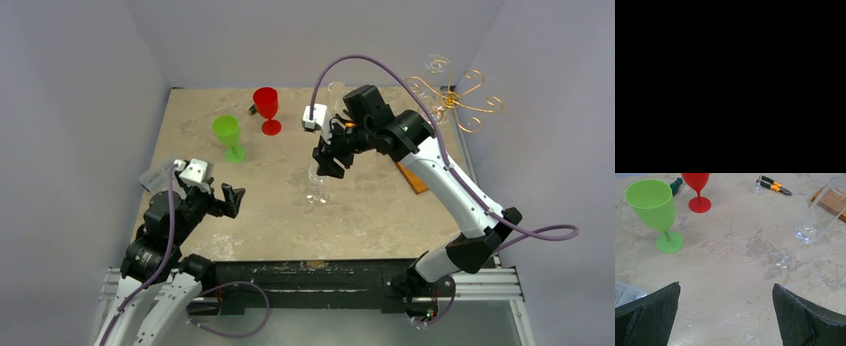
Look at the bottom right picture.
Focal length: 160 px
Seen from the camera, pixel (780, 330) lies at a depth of 0.12 m.
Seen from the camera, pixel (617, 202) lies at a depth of 0.50 m.
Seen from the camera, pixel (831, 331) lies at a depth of 0.06 m.
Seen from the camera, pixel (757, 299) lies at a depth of 0.39 m.
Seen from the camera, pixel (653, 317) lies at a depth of 0.10 m.
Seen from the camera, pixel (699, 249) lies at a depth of 0.44 m.
